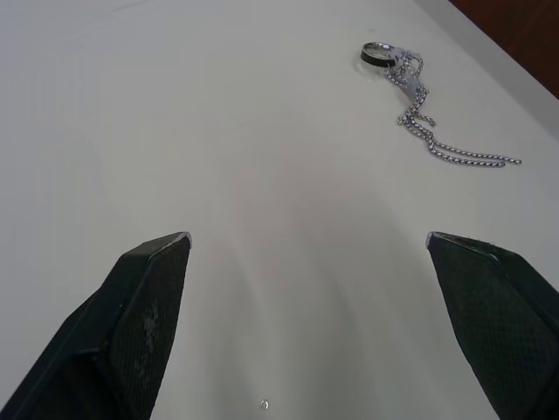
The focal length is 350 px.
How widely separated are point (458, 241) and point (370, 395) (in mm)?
67

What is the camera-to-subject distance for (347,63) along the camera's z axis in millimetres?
202

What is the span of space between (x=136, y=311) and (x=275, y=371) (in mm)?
79

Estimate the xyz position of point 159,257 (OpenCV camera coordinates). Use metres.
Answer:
(-0.027, 0.011, 0.076)

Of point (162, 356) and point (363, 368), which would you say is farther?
point (363, 368)

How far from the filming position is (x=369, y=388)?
0.12 meters

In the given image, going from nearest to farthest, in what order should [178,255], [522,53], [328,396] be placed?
1. [178,255]
2. [328,396]
3. [522,53]

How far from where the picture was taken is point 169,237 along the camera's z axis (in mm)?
94

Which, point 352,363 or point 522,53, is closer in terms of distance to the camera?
point 352,363

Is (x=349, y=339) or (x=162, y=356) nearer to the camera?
(x=162, y=356)

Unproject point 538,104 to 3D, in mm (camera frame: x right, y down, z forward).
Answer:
(138, -56, 181)

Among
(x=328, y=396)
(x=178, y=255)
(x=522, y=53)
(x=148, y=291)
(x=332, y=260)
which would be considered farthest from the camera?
(x=522, y=53)

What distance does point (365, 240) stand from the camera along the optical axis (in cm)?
15.0

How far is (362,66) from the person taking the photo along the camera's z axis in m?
0.20

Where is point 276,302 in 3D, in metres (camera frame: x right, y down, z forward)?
(-0.001, 0.037, 0.139)

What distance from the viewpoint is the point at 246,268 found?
0.15m

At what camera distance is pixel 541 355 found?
0.06 m

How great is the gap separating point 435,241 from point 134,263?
7.7 centimetres

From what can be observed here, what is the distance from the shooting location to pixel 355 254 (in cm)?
14.7

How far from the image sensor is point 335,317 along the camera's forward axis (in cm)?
13.5

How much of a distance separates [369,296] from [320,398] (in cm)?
4.2

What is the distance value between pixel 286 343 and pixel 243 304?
0.02 meters

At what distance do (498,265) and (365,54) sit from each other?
0.523 feet
